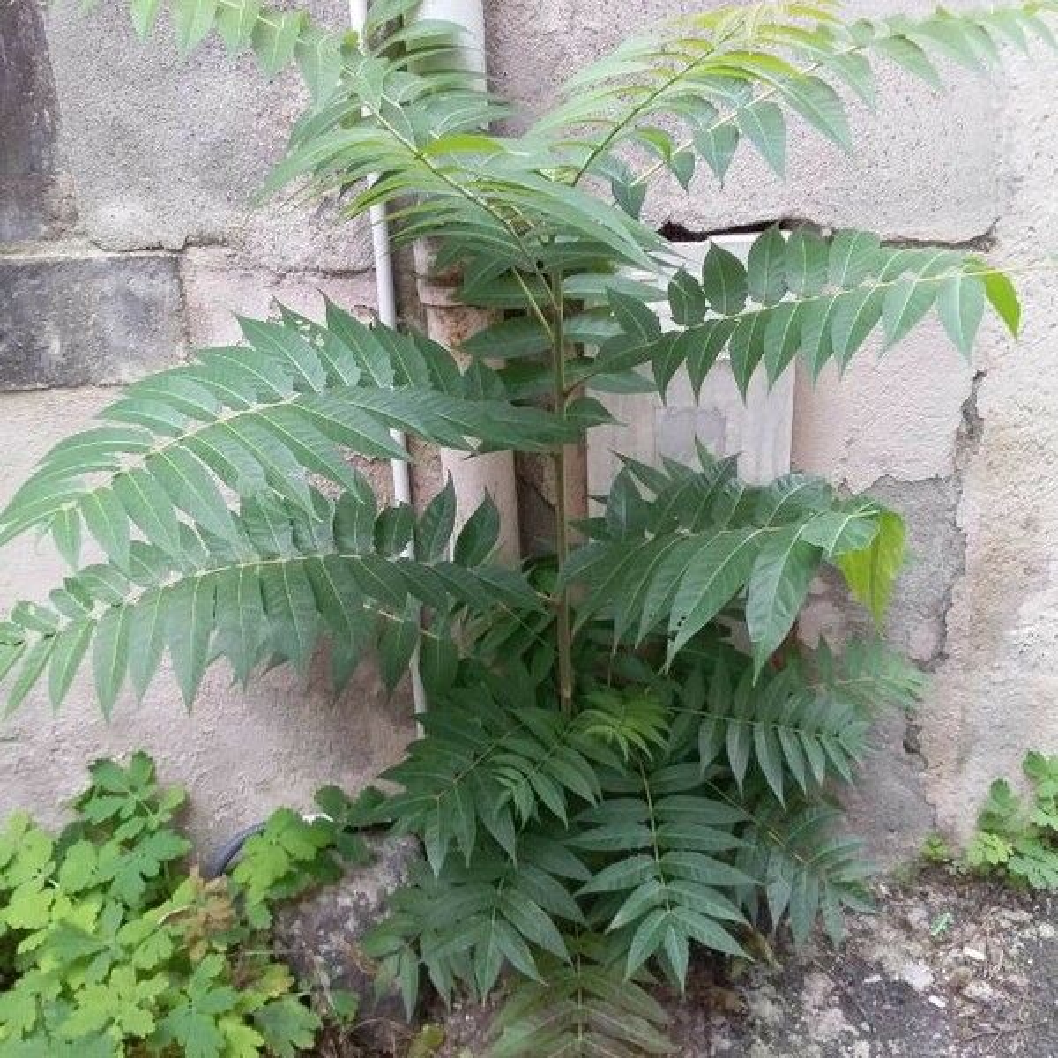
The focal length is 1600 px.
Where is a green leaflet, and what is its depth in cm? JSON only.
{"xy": [877, 565], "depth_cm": 189.8}
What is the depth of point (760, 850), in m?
2.44
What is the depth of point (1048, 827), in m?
2.74
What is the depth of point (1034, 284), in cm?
244.7
